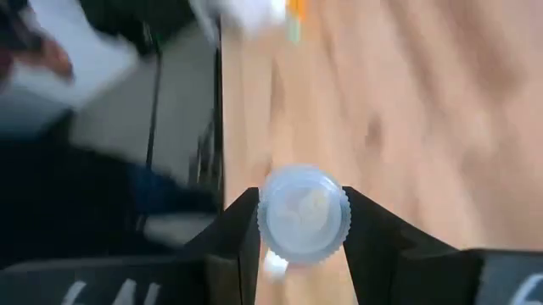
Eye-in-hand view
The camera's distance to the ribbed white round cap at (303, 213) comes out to 9 centimeters.
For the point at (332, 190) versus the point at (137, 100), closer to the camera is the point at (332, 190).
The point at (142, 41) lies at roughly 71 centimeters from the camera.
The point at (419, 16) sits 36 centimeters from the camera.
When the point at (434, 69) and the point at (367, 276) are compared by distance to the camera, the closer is the point at (367, 276).
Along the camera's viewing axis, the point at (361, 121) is 35 centimeters out.
